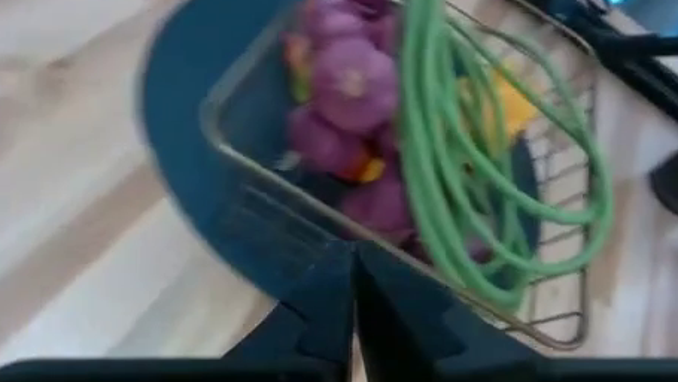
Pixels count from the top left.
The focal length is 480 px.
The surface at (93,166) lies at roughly 0.31 m from the camera.
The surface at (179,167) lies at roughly 0.34 m from the camera.
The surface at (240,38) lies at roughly 0.42 m from the camera.
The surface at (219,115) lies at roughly 0.37 m from the camera.
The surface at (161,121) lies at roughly 0.35 m from the camera.
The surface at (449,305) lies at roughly 0.07 m from the camera.
